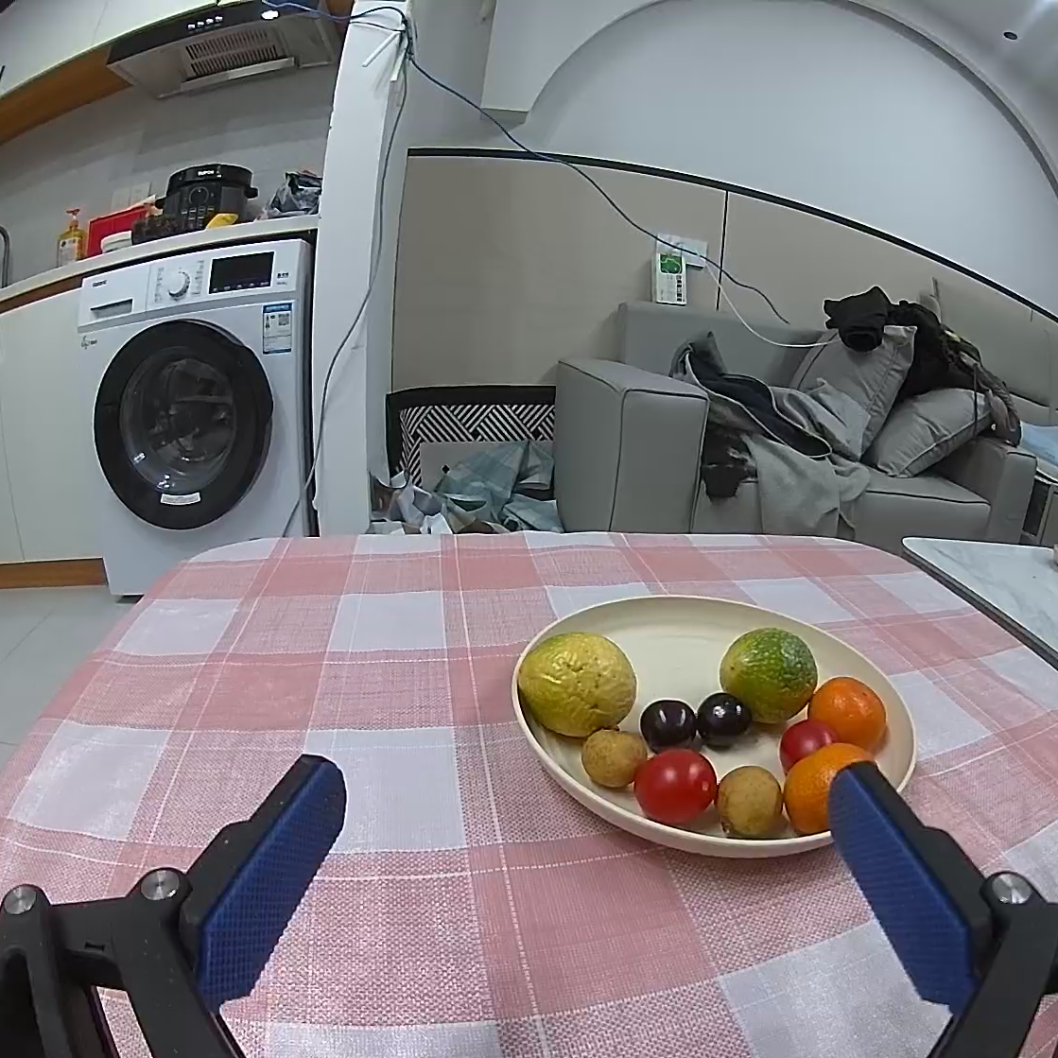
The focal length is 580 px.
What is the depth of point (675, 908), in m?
0.183
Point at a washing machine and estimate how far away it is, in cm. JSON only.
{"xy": [196, 417], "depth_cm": 117.3}
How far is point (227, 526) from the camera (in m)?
1.140
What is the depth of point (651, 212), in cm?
154.5
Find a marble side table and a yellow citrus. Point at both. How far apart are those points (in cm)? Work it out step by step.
Marble side table: at (1018, 587), depth ≈ 76.2 cm
Yellow citrus: at (576, 684), depth ≈ 23.9 cm
Gap across the image ≈ 72.0 cm
Depth gap = 76.2 − 23.9 = 52.3 cm
Total distance = √(gap across the image² + depth gap²) = √(72.0² + 52.3²) = 89.0 cm
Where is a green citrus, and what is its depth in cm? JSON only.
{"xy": [768, 663], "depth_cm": 25.6}
